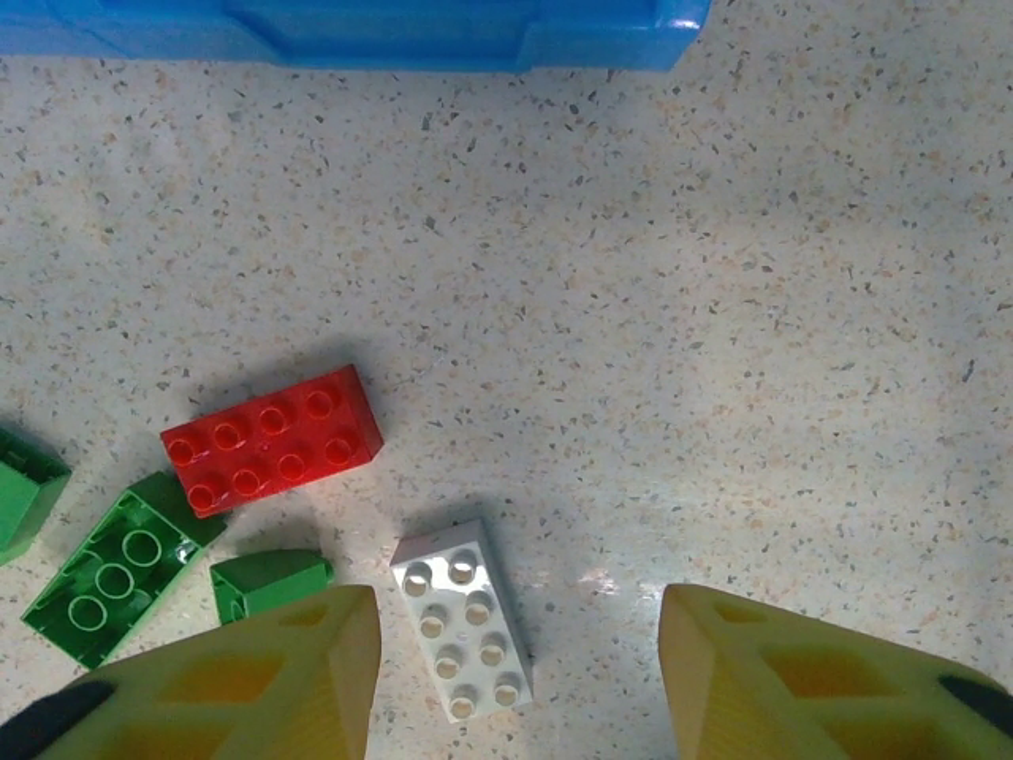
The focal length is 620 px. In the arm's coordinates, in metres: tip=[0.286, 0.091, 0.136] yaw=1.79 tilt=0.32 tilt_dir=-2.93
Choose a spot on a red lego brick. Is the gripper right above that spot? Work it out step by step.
Red lego brick: pixel (287, 439)
Where the gripper would land: (516, 434)
Offset right in the image ≈ -0.073 m
Offset up in the image ≈ 0.004 m
Image right, in the arm's axes = (cos(yaw), sin(yaw)) = (cos(1.79), sin(1.79)) = (-0.217, 0.976)
Image up, in the arm's axes = (-sin(yaw), cos(yaw)) = (-0.976, -0.217)
Move = offset right × image right + offset up × image up = -0.073 × (-0.217, 0.976) + 0.004 × (-0.976, -0.217) = (0.012, -0.072) m
Goal = tip + move = (0.286, 0.091) + (0.012, -0.072) = (0.298, 0.019) m
Distance to move = √(0.012² + (-0.072)²) = 0.073 m
Lined up (within 0.02 m)? 0.073 ≥ 0.02, so no
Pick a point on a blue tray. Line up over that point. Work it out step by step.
Blue tray: pixel (431, 35)
Where the gripper would land: (516, 434)
Offset right in the image ≈ -0.020 m
Offset up in the image ≈ 0.114 m
Image right, in the arm's axes = (cos(yaw), sin(yaw)) = (cos(1.79), sin(1.79)) = (-0.217, 0.976)
Image up, in the arm's axes = (-sin(yaw), cos(yaw)) = (-0.976, -0.217)
Move = offset right × image right + offset up × image up = -0.020 × (-0.217, 0.976) + 0.114 × (-0.976, -0.217) = (-0.107, -0.044) m
Goal = tip + move = (0.286, 0.091) + (-0.107, -0.044) = (0.179, 0.047) m
Distance to move = √((-0.107)² + (-0.044)²) = 0.116 m
Lined up before the move (within 0.02 m)? 0.116 ≥ 0.02, so no
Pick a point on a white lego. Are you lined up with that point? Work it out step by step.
White lego: pixel (451, 586)
Where the gripper would land: (516, 434)
Offset right in the image ≈ -0.022 m
Offset up in the image ≈ -0.048 m
Image right, in the arm's axes = (cos(yaw), sin(yaw)) = (cos(1.79), sin(1.79)) = (-0.217, 0.976)
Image up, in the arm's axes = (-sin(yaw), cos(yaw)) = (-0.976, -0.217)
Move = offset right × image right + offset up × image up = -0.022 × (-0.217, 0.976) + (-0.048) × (-0.976, -0.217) = (0.052, -0.011) m
Goal = tip + move = (0.286, 0.091) + (0.052, -0.011) = (0.338, 0.080) m
Distance to move = √(0.052² + (-0.011)²) = 0.053 m
Lined up (within 0.02 m)? 0.053 ≥ 0.02, so no
